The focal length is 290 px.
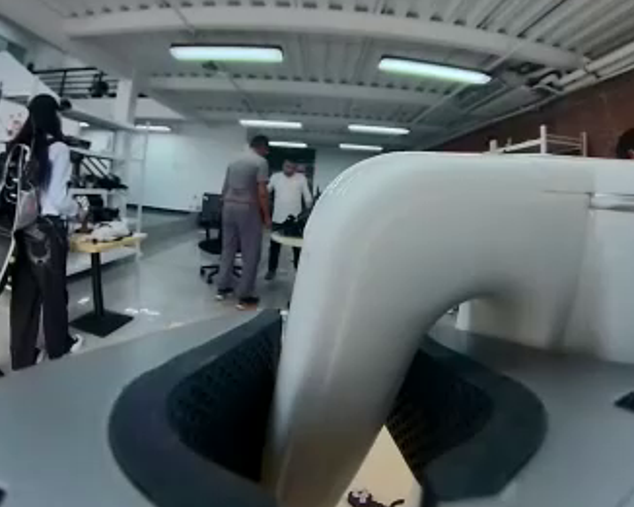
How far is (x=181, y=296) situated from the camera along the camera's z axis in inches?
115.87

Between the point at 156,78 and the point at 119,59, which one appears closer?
the point at 119,59

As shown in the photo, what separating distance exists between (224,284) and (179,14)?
2.635 meters

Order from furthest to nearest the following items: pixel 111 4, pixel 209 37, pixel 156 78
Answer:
1. pixel 156 78
2. pixel 209 37
3. pixel 111 4

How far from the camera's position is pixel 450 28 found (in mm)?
2003

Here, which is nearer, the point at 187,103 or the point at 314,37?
the point at 314,37

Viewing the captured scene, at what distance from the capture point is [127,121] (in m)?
3.492

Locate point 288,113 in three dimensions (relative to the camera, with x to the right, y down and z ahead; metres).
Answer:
(-0.489, -2.305, 4.470)

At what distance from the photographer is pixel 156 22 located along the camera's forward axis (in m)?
1.974

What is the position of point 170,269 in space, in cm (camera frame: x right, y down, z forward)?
(-188.5, 26.4, 366.8)

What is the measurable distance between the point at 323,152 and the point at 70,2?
445.6cm

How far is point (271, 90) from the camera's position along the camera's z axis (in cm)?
383.5

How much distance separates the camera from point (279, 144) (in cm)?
503.3

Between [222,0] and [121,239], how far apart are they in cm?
221.6

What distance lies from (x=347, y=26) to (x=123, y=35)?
2.621 meters

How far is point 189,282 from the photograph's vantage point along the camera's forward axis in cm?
333.6

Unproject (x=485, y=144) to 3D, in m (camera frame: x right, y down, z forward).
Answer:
(2.765, -1.649, 4.126)

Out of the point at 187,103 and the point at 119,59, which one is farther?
the point at 187,103

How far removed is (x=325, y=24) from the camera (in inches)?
79.06

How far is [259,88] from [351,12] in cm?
219.7

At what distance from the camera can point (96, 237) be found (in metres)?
1.857

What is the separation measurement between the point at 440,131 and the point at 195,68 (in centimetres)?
422.3

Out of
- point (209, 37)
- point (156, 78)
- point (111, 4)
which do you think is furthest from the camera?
point (156, 78)
